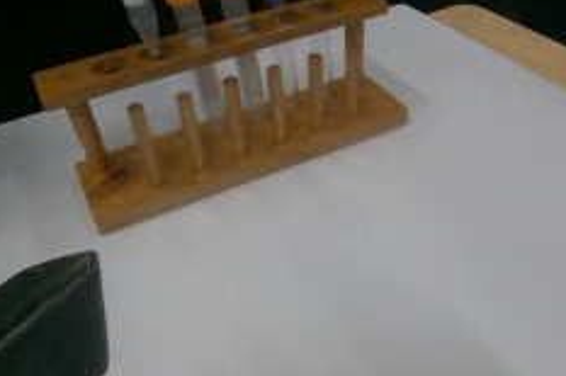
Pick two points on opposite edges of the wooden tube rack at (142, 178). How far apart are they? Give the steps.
True size: about 20.9 cm
Edge pixels: (84, 148), (363, 47)
Size in the image = sqrt((363 - 84)^2 + (148 - 47)^2) = 297 px
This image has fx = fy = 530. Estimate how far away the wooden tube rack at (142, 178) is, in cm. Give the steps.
Distance from the camera = focal length * true size / size in the image = 530 * 20.9 / 297 = 37.3 cm
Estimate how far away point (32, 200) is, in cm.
37.1
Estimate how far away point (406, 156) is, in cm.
38.5
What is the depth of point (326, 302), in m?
0.29
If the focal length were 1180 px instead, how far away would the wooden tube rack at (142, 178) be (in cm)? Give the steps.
Distance from the camera = focal length * true size / size in the image = 1180 * 20.9 / 297 = 83.0 cm
